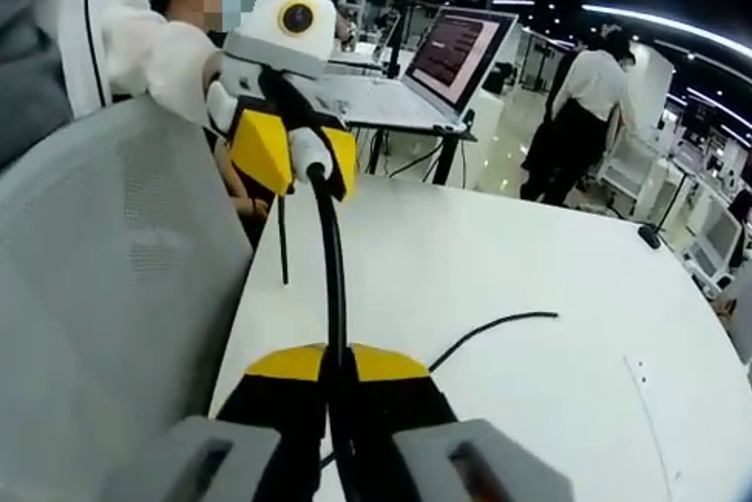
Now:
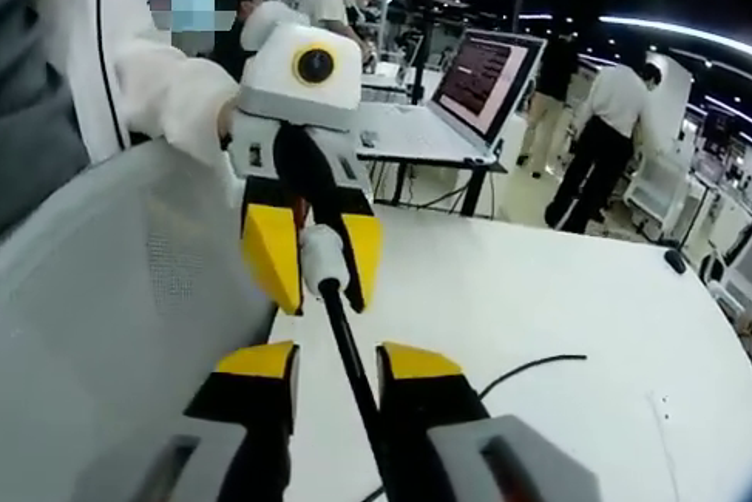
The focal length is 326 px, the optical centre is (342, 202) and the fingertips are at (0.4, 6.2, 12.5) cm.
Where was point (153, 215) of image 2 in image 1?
[134, 171]
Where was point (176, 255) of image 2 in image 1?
[155, 210]
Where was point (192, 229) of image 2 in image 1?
[170, 188]
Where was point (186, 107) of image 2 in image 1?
[169, 64]
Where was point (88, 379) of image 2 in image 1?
[70, 334]
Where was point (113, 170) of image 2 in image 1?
[98, 122]
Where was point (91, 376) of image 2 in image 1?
[73, 330]
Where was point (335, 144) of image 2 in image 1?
[311, 88]
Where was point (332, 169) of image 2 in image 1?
[309, 101]
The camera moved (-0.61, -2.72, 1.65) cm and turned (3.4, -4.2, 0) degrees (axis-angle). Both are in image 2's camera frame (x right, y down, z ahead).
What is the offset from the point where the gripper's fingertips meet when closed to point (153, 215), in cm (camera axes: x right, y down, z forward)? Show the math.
In image 1: (134, 171)
Lens distortion: too large to triangulate
Depth ≈ 25.7 cm
Right of the camera ≈ -16.9 cm
Down from the camera ≈ 1.2 cm
From the fingertips = (right, down, depth) - fingertips = (-16.9, 1.2, 25.7) - (0.4, 6.2, 12.5) = (-17.3, -5.0, 13.2) cm
Between the fingers? no
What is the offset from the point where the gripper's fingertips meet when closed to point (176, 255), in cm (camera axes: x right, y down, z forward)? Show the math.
In image 1: (155, 210)
Lens distortion: too large to triangulate
Depth ≈ 27.6 cm
Right of the camera ≈ -15.6 cm
Down from the camera ≈ 5.0 cm
From the fingertips = (right, down, depth) - fingertips = (-15.6, 5.0, 27.6) - (0.4, 6.2, 12.5) = (-16.0, -1.2, 15.1) cm
Between the fingers? no
